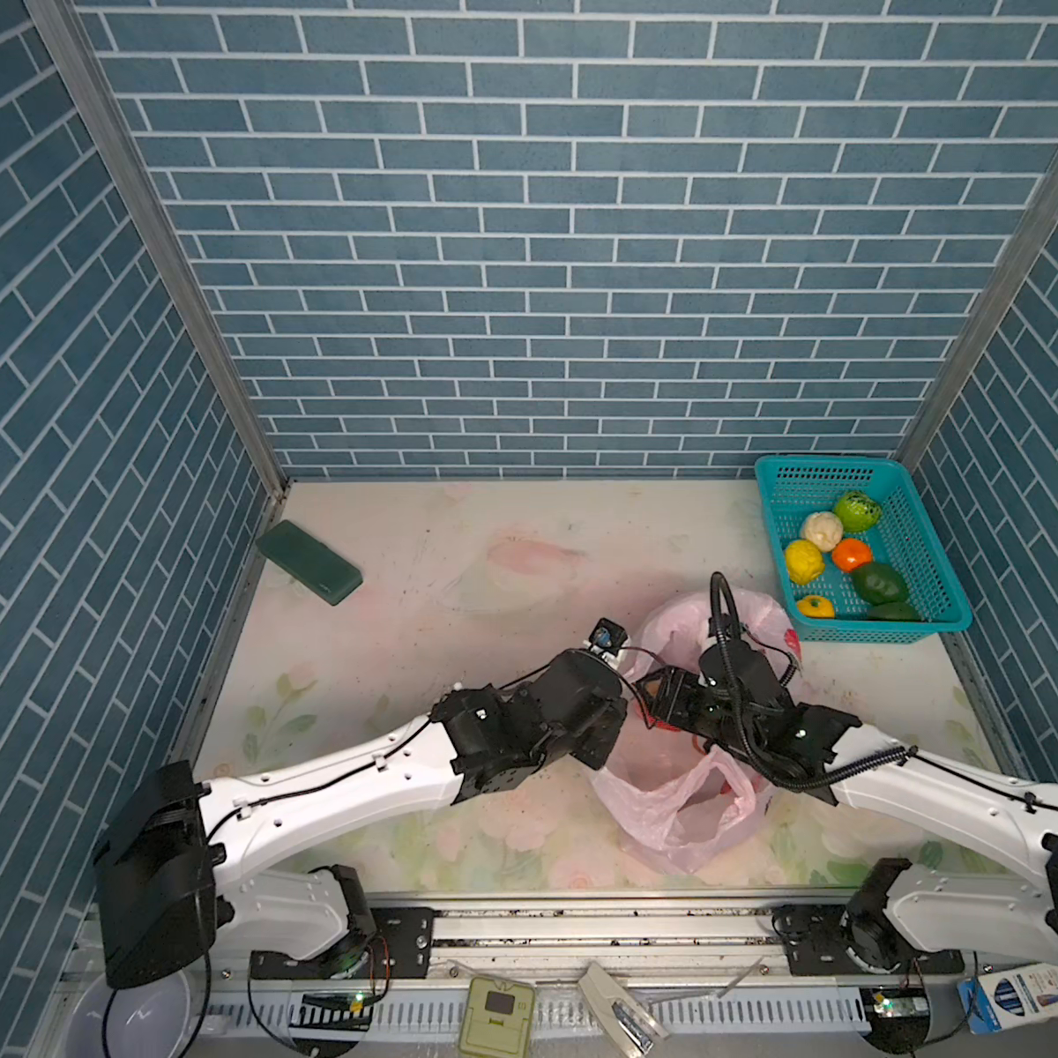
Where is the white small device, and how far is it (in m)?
(622, 1017), 0.692 m
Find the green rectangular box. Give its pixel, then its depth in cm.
(304, 560), 112.1 cm
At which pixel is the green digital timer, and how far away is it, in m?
(496, 1021), 0.687 m
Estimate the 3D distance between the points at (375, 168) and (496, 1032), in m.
1.033
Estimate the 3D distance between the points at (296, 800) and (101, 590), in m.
0.525
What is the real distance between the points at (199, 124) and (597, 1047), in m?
1.172
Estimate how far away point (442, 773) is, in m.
0.503
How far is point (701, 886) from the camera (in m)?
0.801
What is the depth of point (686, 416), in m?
1.169
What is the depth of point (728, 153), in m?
0.834
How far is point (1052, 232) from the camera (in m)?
0.889
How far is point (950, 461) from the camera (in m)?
1.121
